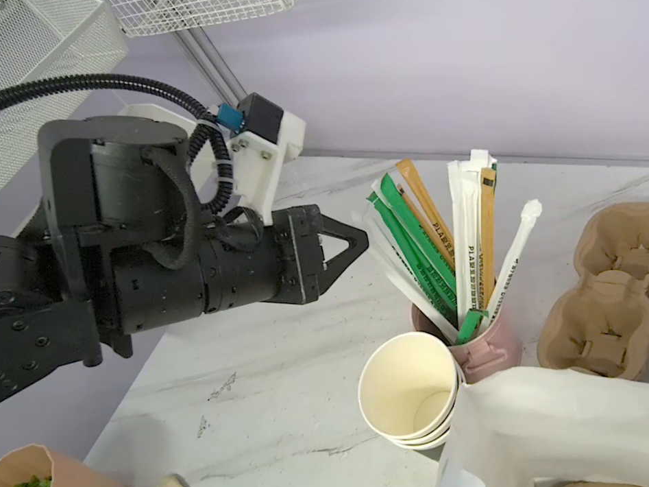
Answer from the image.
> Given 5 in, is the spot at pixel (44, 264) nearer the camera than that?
No.
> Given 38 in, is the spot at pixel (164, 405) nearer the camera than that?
Yes.
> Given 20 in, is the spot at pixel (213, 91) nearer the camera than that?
No.
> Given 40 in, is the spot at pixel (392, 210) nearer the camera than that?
Yes.
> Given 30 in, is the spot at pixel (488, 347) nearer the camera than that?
Yes.
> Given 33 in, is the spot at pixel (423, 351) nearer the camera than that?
Yes.
